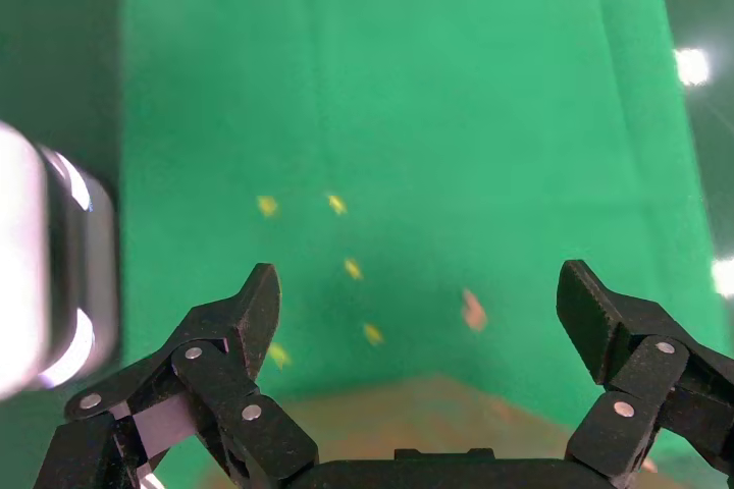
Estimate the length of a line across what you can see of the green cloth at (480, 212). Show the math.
Real size ≈ 56.1 cm
Edge pixels: (122, 212), (702, 212)
Apparent size = 702 − 122 = 580 px
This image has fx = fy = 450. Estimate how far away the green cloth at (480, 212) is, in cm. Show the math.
Depth = focal length × real size / apparent size = 450 × 56.1 / 580 = 43.5 cm
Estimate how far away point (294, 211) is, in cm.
41.0
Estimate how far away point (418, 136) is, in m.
0.431
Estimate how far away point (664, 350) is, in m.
0.099
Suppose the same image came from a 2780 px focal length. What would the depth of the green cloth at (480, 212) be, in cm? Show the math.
Depth = focal length × real size / apparent size = 2780 × 56.1 / 580 = 268.9 cm
